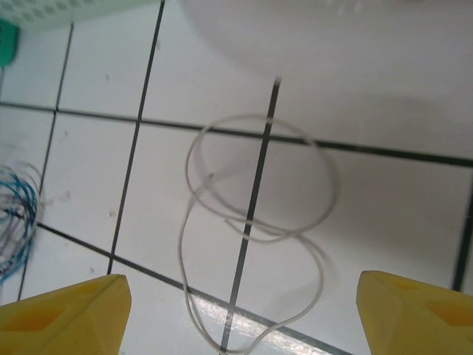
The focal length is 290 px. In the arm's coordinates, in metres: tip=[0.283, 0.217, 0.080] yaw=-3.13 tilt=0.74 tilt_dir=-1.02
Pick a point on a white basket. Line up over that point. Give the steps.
White basket: pixel (28, 14)
Where the gripper would land: (298, 262)
Offset right in the picture ≈ -0.203 m
Offset up in the picture ≈ 0.194 m
Picture right, in the arm's axes = (cos(yaw), sin(yaw)) = (cos(-3.13), sin(-3.13)) = (-1.000, -0.012)
Picture up, in the arm's axes = (-sin(yaw), cos(yaw)) = (0.012, -1.000)
Move = offset right · picture right + offset up · picture up = -0.203 · (-1.000, -0.012) + 0.194 · (0.012, -1.000) = (0.205, -0.192) m
New position = tip + move = (0.283, 0.217) + (0.205, -0.192) = (0.488, 0.025) m
Distance to move = √(0.205² + (-0.192)²) = 0.281 m
Lined up to begin with (within 0.02 m)? 0.281 ≥ 0.02, so no
